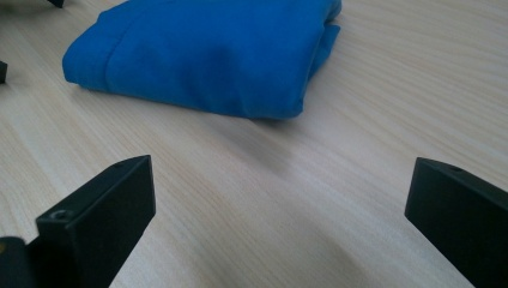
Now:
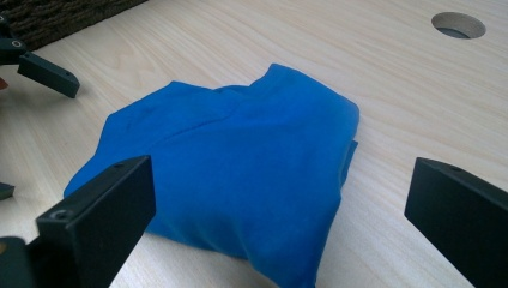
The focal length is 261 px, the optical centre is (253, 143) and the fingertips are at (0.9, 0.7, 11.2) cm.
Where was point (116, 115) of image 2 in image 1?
[107, 12]
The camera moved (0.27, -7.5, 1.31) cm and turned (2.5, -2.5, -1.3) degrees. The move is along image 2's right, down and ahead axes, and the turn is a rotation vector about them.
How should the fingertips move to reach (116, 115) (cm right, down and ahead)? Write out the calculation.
In image 1: (107, 12)
Lens distortion: small
Without the rotation = (107, 12) rotated by (-2.5, 2.5, 1.3) degrees = (127, 26)
Disparity in y = 26 − 115 = -89 px
Pixels from centre = 26 − 143 = -117 px
Depth = (focal length × move down − pixels from centre × move ahead) ÷ disparity = (261 × (-7.5) − (-117) × 1.31) ÷ (-89) = (-1957.5 − (-153.27)) ÷ (-89) = -1804.23 ÷ (-89) = 20.3 cm
Right of the camera = (x − centre x) × depth ÷ focal length = (116 − 253) × 20.3 ÷ 261 = -10.7 cm
Down from the camera = (y − centre y) × depth ÷ focal length = (115 − 143) × 20.3 ÷ 261 = -2.2 cm
Offset = (right, down, depth) − fingertips = (-10.7, -2.2, 20.3) − (0.9, 0.7, 11.2) = (-11.6, -2.9, 9.1) cm
If I closed now, would that point be between the fingertips? no
